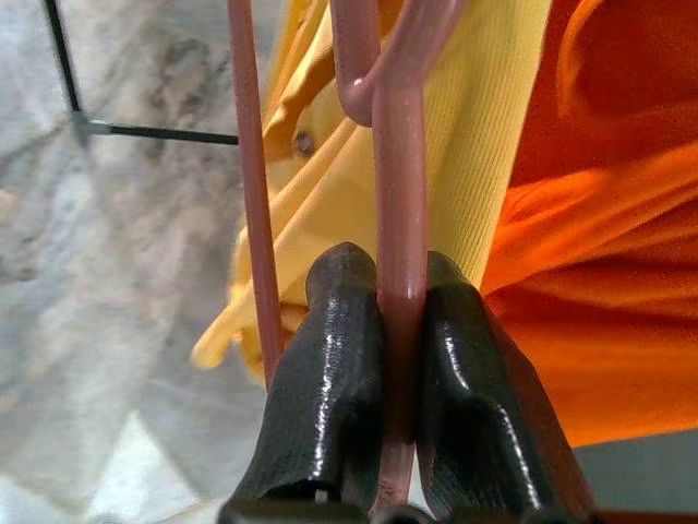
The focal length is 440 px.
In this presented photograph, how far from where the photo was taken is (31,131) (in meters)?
0.738

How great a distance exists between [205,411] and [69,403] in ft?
0.606

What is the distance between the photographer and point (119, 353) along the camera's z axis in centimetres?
66.3

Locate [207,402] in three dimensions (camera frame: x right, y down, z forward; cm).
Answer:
(-21.6, 22.2, 67.6)

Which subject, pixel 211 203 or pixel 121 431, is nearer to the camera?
pixel 121 431

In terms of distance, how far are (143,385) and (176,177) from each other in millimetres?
355

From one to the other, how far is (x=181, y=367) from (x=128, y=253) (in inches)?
7.99

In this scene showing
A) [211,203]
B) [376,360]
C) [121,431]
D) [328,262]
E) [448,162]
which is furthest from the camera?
[211,203]

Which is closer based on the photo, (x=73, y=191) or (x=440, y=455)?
(x=440, y=455)

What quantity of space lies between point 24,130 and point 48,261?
23.8 centimetres

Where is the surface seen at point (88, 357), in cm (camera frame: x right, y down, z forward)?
(-38.2, 14.8, 64.9)

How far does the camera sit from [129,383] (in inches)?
25.72

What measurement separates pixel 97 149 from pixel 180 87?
0.660ft

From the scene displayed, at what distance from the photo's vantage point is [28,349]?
0.630m

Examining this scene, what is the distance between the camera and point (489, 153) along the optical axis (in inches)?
4.50

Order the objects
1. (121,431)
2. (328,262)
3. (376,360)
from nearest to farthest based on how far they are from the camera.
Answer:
(376,360), (328,262), (121,431)

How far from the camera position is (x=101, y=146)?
765 millimetres

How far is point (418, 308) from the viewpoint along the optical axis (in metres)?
0.070

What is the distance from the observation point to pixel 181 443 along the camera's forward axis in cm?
64.7

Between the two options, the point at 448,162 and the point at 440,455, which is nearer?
the point at 440,455

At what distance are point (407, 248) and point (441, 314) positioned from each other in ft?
0.037

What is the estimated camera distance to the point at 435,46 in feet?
0.198

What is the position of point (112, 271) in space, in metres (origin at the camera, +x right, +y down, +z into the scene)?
(-0.373, 0.023, 0.698)
